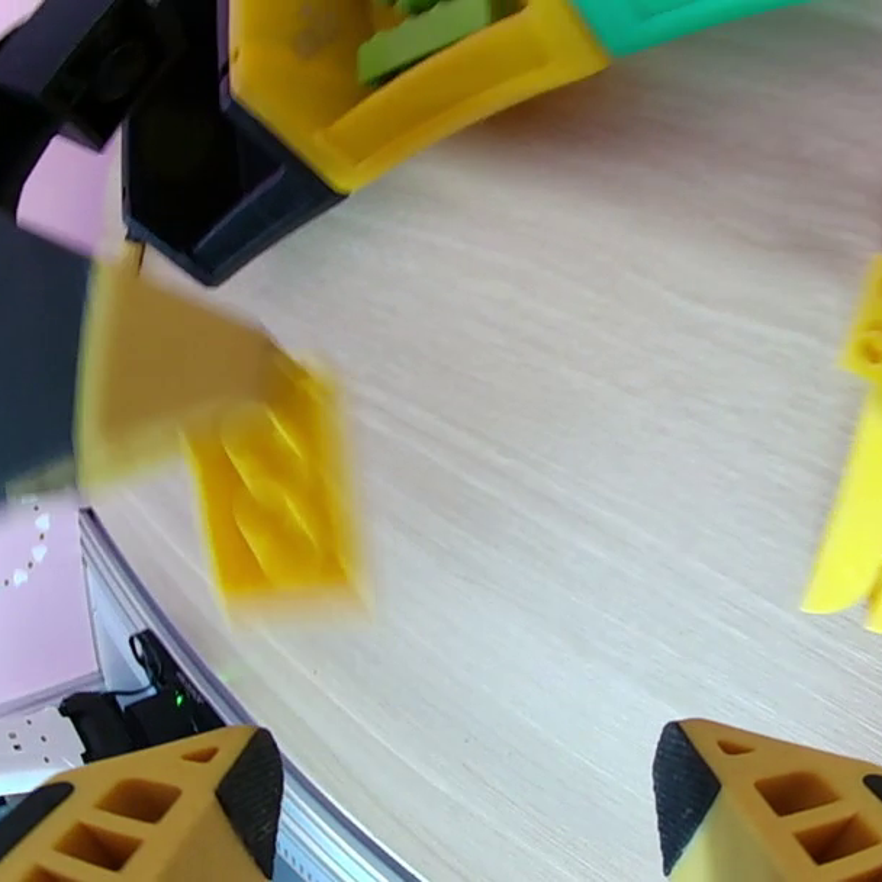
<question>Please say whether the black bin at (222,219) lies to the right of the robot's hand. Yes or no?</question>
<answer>no</answer>
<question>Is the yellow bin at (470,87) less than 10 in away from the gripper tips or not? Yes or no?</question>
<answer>yes</answer>
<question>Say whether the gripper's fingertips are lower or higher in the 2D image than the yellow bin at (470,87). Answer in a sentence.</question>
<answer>The gripper's fingertips are lower in the 2D image.</answer>
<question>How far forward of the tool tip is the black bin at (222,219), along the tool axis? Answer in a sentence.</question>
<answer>Moving straight along its axis, the tool tip reaches the level of the black bin at (222,219) after 224 mm.</answer>
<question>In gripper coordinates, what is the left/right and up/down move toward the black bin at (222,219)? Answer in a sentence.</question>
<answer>To center the black bin at (222,219) on the tool axis, the gripper moves 115 mm left and 67 mm up.</answer>
